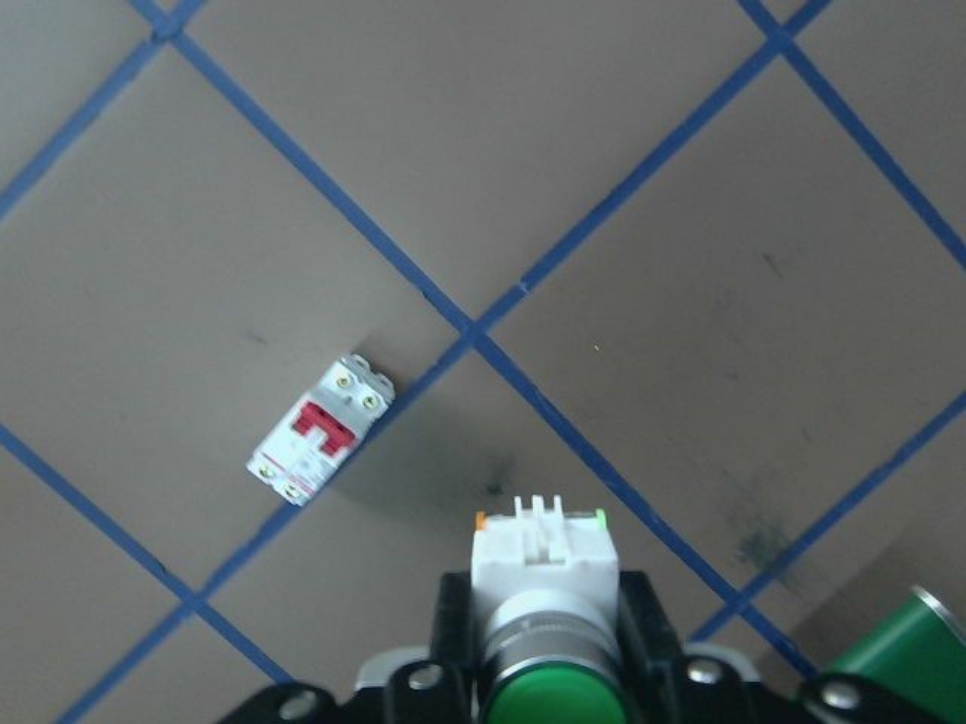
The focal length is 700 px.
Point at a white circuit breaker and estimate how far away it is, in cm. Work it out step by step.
Location: (320, 432)
Edge pixels: (272, 488), (373, 368)
Apparent size = √((373 - 272)² + (488 - 368)²) = 157 px
Actual size ≈ 8.5 cm
Depth = focal length × actual size / apparent size = 700 × 8.5 / 157 = 37.9 cm
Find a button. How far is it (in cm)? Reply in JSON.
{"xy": [553, 696], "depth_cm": 11.8}
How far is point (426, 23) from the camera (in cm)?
38.0
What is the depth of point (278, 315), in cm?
40.4
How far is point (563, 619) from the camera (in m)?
0.13
